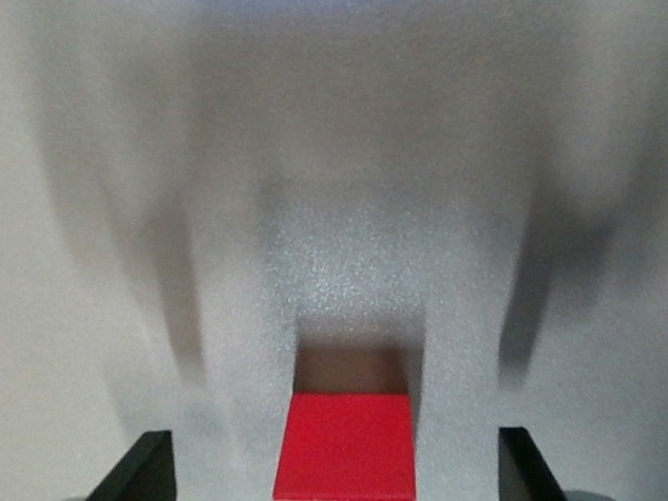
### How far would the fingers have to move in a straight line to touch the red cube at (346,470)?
About 2.3 cm

